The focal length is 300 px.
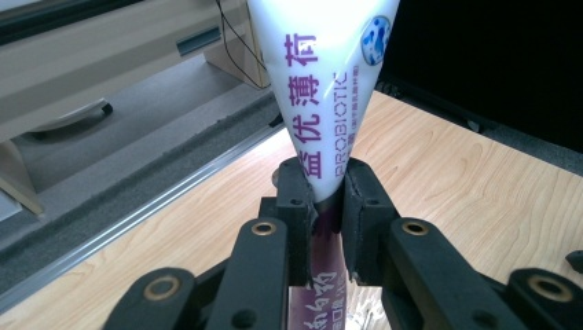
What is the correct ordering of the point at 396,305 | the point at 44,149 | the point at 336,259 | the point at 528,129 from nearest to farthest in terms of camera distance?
the point at 396,305, the point at 336,259, the point at 528,129, the point at 44,149

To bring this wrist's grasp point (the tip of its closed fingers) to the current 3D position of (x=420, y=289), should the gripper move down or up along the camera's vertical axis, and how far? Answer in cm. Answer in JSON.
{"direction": "down", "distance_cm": 1.7}

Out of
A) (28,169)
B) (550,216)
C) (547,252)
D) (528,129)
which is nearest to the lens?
(547,252)

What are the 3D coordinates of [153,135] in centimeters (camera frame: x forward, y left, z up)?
(145.6, 67.2, 14.2)

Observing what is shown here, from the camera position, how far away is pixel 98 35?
1.038m

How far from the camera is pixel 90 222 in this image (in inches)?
44.54

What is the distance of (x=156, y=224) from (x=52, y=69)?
97.4cm

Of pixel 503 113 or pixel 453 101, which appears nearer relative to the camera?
pixel 503 113

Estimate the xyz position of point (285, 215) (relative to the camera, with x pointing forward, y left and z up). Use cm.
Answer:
(7.7, 0.1, -1.3)

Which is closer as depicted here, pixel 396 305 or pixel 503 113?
pixel 396 305

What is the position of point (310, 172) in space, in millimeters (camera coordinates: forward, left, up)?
(88, -6, -2)

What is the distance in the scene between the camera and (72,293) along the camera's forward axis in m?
0.323

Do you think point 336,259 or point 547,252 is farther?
point 547,252

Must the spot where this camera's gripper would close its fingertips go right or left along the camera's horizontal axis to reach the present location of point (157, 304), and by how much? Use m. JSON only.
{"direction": "left", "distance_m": 0.034}

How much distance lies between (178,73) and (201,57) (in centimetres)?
22.9

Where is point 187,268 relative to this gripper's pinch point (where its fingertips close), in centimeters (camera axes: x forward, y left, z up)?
(22.0, 12.6, -11.0)

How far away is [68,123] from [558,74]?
2.014 metres

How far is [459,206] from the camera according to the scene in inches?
14.06

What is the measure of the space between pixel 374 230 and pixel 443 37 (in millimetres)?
1251

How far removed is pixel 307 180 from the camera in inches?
3.55

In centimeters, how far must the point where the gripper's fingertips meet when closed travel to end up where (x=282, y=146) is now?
35.1

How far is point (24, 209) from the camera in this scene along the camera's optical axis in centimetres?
113.9

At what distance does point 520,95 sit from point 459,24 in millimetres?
315

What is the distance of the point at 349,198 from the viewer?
8.6 centimetres

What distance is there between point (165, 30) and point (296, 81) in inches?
52.32

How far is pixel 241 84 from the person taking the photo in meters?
1.722

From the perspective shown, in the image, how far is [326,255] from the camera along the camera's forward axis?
3.79 inches
